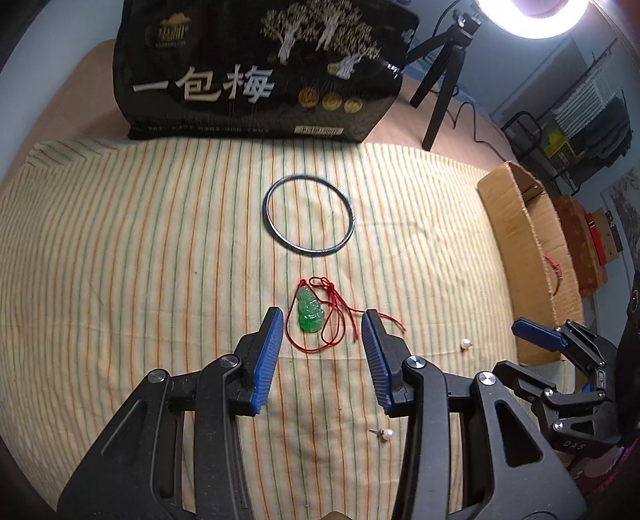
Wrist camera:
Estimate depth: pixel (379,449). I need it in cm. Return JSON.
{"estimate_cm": 13.1}
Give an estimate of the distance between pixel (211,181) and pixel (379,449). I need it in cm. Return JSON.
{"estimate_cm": 23.2}
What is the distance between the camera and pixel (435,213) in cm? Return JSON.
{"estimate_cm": 23.4}
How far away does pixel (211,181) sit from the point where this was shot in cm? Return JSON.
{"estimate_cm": 16.5}
